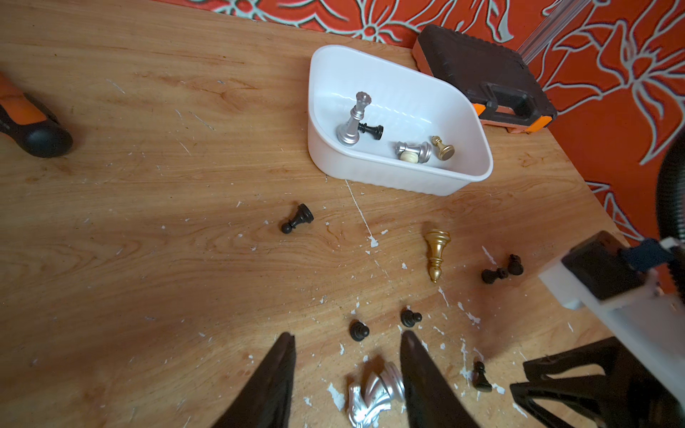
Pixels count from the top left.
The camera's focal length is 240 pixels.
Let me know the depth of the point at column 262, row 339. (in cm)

20.1 cm

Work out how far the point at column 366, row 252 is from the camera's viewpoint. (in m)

0.269 m

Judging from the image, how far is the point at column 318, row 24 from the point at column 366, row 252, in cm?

40.3 cm

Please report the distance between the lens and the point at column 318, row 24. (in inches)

17.2 in

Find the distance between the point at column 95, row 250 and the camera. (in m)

0.190 m

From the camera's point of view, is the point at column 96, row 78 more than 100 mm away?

Yes

